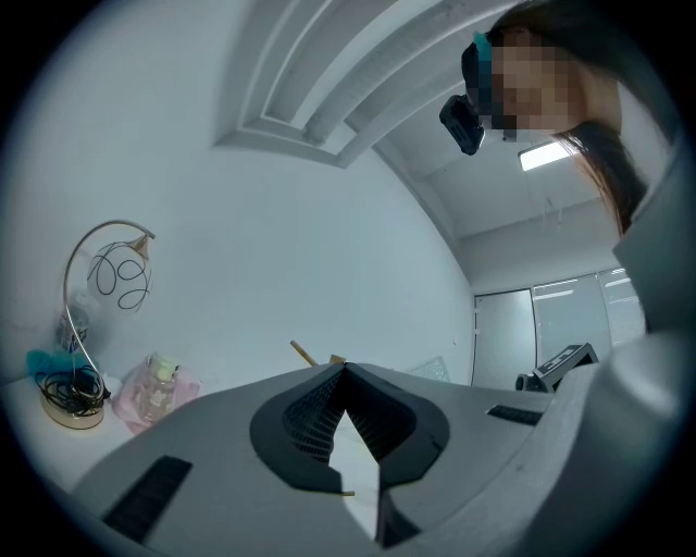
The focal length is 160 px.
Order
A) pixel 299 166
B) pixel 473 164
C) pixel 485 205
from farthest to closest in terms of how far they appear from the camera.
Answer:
pixel 485 205 > pixel 473 164 > pixel 299 166

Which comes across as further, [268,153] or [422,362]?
[422,362]

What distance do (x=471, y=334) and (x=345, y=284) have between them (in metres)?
2.386

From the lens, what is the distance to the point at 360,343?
70.2 centimetres

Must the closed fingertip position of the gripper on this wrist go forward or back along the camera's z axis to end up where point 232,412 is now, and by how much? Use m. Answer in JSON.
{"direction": "back", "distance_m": 0.066}

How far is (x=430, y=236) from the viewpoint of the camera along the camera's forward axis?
1.470m

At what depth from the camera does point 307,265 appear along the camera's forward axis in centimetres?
60.6

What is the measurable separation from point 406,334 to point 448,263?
121.8cm

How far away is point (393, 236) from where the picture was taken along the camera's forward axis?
1026 millimetres

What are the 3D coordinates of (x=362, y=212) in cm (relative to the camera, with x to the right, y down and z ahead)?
(7.8, -36.7, 87.3)

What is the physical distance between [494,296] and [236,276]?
3.087m

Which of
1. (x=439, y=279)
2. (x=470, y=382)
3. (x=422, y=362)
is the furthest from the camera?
(x=470, y=382)

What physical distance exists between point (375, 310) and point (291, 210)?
591 mm

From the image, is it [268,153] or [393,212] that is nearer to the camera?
[268,153]

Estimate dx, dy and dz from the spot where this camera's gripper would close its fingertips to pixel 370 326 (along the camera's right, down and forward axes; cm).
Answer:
(9.5, 17.5, 64.5)

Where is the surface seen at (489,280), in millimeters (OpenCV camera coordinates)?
(2257, 23, 2151)

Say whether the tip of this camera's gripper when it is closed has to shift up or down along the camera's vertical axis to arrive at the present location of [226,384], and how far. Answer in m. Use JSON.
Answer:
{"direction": "down", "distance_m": 0.255}

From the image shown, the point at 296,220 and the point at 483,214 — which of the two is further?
the point at 483,214

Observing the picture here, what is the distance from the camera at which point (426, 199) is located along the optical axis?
2.015 m

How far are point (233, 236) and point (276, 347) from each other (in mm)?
383

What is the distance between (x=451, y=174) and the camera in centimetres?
183.0

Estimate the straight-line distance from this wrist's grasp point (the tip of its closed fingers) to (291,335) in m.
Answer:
0.480

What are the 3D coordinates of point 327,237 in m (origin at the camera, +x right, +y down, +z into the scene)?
(-0.089, -0.176, 0.690)

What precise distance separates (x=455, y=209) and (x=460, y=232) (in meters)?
0.556

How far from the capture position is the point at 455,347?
4.877 feet

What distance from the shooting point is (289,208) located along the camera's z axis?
1.961 ft

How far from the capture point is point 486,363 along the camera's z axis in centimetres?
175.5
